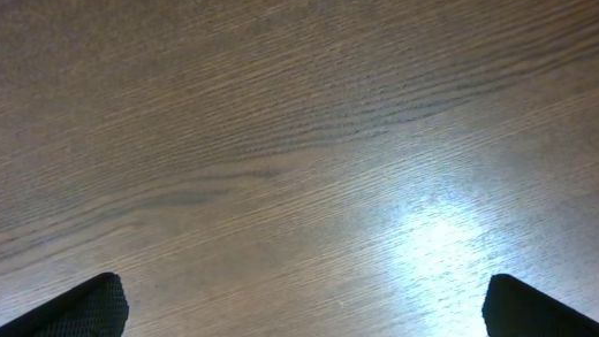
1. What's the camera depth reading for point (119, 209) (centimeters)?
24.9 centimeters
2. Seen from the camera, which is farther off, point (453, 327) or point (201, 255)?
point (453, 327)
3. What depth would a depth sensor at the camera report for point (230, 297) (centimeters)?
27.8 centimeters
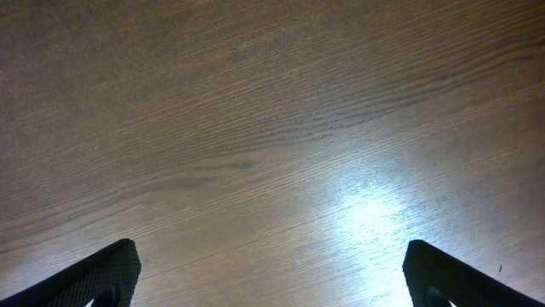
4. What's the camera depth reading for point (395, 89) (centimeters)?
24.2 centimeters
5. Seen from the camera, which is farther off, point (264, 293) or point (416, 118)?
point (264, 293)
6. What depth would a depth sensor at the camera report for point (84, 230) (centimeters)?
25.3 centimeters
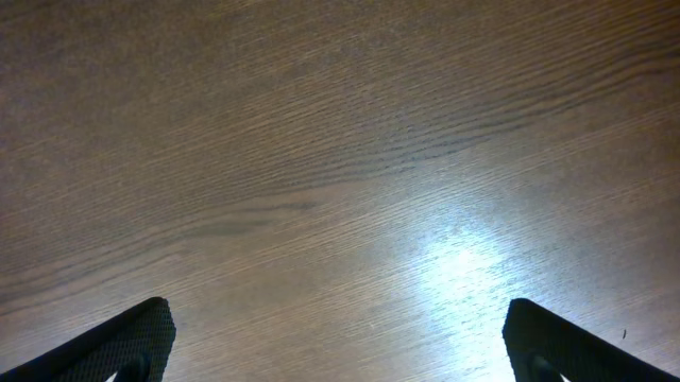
7. What's the camera depth reading for point (237, 57) (centimeters)?
21.7 centimeters
8. What depth would a depth sensor at the camera report for point (438, 207) (centimeters)?
26.0 centimeters
